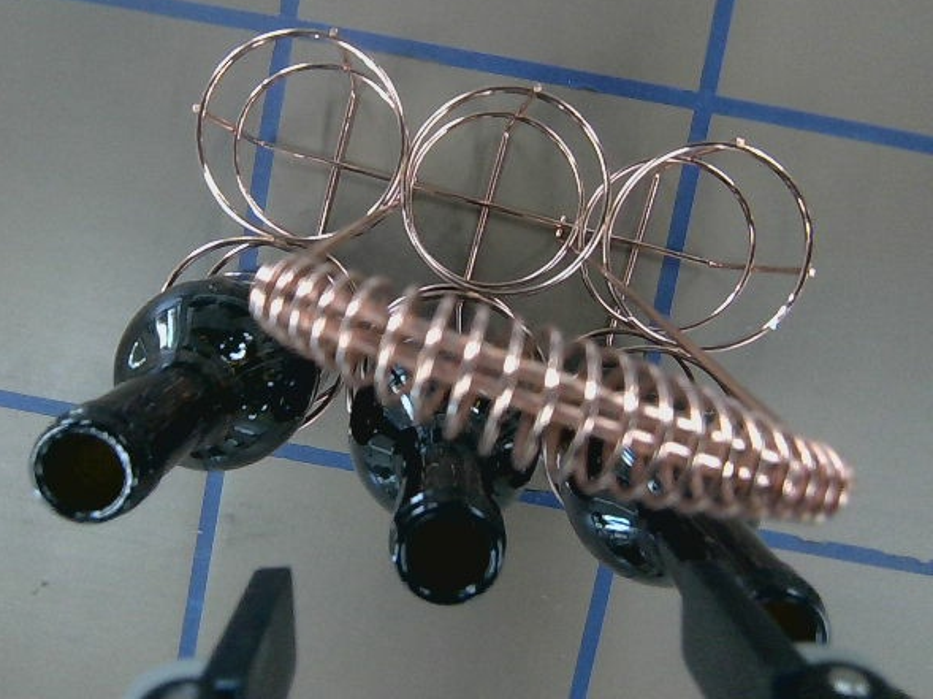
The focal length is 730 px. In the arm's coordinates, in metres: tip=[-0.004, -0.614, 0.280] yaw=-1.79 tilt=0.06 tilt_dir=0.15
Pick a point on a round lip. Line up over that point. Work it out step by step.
Round lip: at (445, 547)
Going straight down, the gripper lands at: (482, 569)
Offset right in the image ≈ -0.008 m
Offset up in the image ≈ 0.005 m
Image right, in the arm's axes = (cos(yaw), sin(yaw)) = (cos(-1.79), sin(-1.79)) = (-0.217, -0.976)
Image up, in the arm's axes = (-sin(yaw), cos(yaw)) = (0.976, -0.217)
Move = offset right × image right + offset up × image up = -0.008 × (-0.217, -0.976) + 0.005 × (0.976, -0.217) = (0.007, 0.007) m
New position = tip + move = (-0.004, -0.614) + (0.007, 0.007) = (0.003, -0.607) m
Length of the move = √(0.007² + 0.007²) = 0.010 m
Lined up before the move (within 0.02 m)? 0.010 < 0.02, so yes
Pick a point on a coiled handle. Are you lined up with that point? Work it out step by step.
Coiled handle: at (553, 390)
Going straight down, the gripper lands at: (482, 569)
Offset right in the image ≈ 0.007 m
Offset up in the image ≈ 0.052 m
Image right, in the arm's axes = (cos(yaw), sin(yaw)) = (cos(-1.79), sin(-1.79)) = (-0.217, -0.976)
Image up, in the arm's axes = (-sin(yaw), cos(yaw)) = (0.976, -0.217)
Move = offset right × image right + offset up × image up = 0.007 × (-0.217, -0.976) + 0.052 × (0.976, -0.217) = (0.049, -0.018) m
New position = tip + move = (-0.004, -0.614) + (0.049, -0.018) = (0.045, -0.632) m
Length of the move = √(0.049² + (-0.018)²) = 0.052 m
Lined up (within 0.02 m)? 0.052 ≥ 0.02, so no
